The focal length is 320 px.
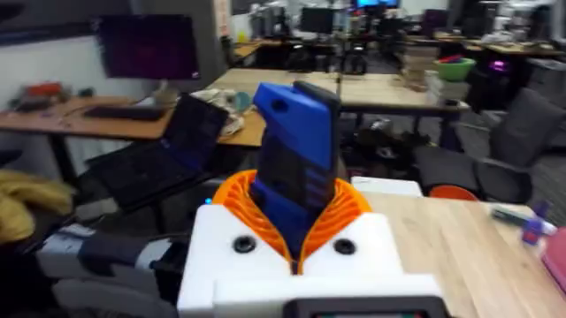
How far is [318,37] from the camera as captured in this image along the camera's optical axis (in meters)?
4.705

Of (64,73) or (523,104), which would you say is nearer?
(523,104)

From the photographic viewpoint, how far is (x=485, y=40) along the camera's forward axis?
4406mm

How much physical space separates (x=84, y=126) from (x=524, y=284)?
71.59 inches

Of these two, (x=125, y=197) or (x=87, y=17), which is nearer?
(x=125, y=197)

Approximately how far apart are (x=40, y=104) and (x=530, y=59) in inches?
177.63

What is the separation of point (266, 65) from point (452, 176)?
10.886 ft

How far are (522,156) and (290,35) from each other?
134.84 inches

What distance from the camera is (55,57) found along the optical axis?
2.066 metres

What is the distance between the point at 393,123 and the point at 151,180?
2947mm

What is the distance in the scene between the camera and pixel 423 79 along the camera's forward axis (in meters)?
2.428

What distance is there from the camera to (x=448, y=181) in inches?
64.02

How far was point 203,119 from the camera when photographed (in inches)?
41.45

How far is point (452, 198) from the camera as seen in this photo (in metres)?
1.249

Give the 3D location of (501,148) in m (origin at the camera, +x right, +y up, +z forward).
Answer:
(1.225, 0.032, 1.844)

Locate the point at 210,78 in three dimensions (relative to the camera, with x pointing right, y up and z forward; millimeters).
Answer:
(-768, 763, 3226)

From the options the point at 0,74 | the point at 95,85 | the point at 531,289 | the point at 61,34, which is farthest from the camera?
the point at 95,85

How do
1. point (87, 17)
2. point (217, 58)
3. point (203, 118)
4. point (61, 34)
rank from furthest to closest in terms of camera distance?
1. point (217, 58)
2. point (87, 17)
3. point (61, 34)
4. point (203, 118)

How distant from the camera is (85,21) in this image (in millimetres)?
2218

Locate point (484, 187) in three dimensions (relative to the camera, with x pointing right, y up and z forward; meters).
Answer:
(0.937, -0.158, 1.537)

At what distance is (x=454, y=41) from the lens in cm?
443.0

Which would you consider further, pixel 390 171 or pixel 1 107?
pixel 390 171

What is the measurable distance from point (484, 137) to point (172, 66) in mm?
2874
